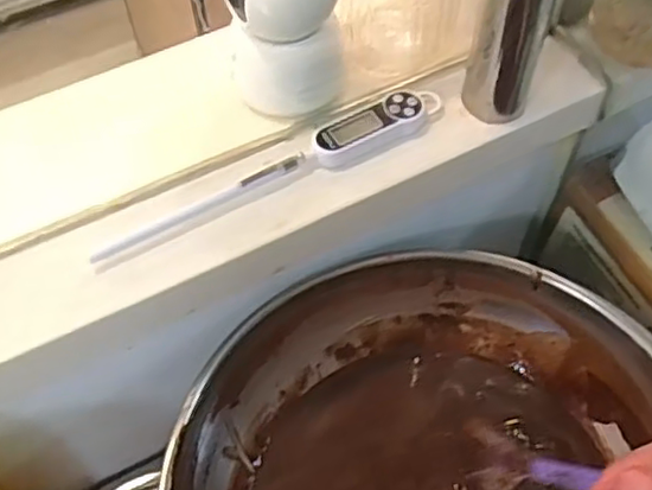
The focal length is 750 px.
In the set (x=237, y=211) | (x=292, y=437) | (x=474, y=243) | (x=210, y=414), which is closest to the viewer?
(x=237, y=211)

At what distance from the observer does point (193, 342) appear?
60.2 cm

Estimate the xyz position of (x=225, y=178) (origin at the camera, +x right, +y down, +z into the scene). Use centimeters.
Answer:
(-6.3, -4.2, 47.8)

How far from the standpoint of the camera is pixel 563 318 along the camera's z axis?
554 millimetres

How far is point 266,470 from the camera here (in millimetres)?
545

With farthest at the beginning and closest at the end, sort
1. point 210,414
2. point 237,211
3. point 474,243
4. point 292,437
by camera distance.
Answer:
point 474,243 > point 292,437 > point 210,414 > point 237,211

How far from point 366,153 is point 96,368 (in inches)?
9.85

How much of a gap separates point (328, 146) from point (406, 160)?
0.174 ft

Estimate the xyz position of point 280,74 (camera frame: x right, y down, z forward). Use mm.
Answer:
(-29, -110, 489)

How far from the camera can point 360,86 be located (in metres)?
0.544

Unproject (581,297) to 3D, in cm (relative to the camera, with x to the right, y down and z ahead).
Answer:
(18.5, 3.8, 53.8)

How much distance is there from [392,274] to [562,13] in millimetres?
224

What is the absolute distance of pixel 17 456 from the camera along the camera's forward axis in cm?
57.1

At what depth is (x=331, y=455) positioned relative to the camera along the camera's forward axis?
55.4 centimetres

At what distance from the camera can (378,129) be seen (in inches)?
19.34

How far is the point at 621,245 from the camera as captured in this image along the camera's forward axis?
23.54 inches

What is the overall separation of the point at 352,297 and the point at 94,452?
239mm

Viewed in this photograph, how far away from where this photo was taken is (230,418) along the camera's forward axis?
0.534m

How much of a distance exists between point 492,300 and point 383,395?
113 mm

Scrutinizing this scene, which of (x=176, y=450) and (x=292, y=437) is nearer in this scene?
(x=176, y=450)

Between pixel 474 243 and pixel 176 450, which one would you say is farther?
pixel 474 243

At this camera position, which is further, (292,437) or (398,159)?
(292,437)

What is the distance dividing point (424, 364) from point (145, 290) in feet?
0.798
